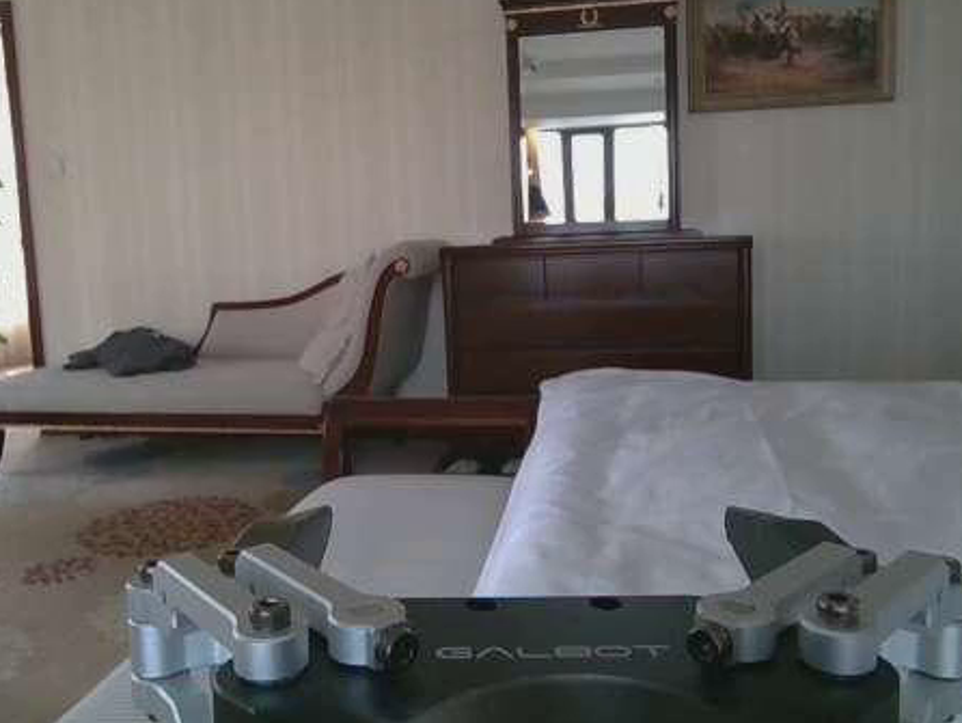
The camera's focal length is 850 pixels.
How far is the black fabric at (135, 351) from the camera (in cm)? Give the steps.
Actual size ≈ 52.6 cm
Edge pixels: (67, 360), (189, 345)
Apparent size = √((189 - 67)² + (360 - 345)²) = 123 px
Depth = focal length · actual size / apparent size = 850 · 52.6 / 123 = 363.5 cm
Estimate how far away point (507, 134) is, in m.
3.483
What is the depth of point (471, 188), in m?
3.535
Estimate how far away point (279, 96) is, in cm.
361.5
